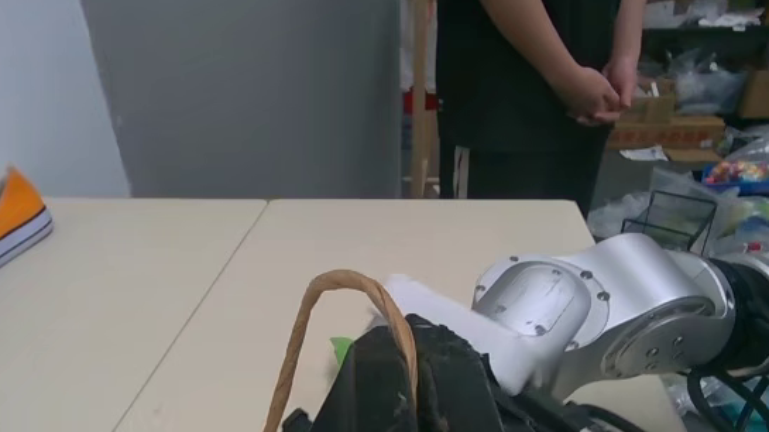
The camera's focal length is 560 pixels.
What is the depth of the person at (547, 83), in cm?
91.2
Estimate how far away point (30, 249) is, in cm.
63.0
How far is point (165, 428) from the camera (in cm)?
38.3
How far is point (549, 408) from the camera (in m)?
0.20
